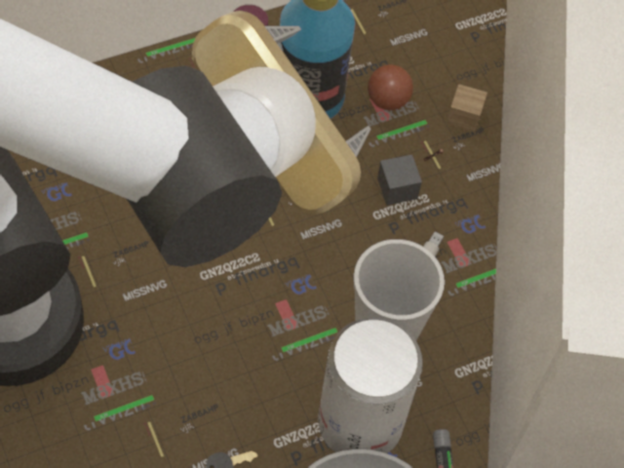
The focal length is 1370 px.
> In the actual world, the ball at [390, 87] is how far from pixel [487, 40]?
13.1 cm
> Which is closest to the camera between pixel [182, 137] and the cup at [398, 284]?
Pixel [182, 137]
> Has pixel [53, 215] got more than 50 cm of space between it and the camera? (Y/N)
Y
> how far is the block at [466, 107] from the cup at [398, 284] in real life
19.9 cm
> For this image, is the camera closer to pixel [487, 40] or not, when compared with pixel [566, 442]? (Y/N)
N
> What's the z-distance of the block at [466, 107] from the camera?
118.2 cm
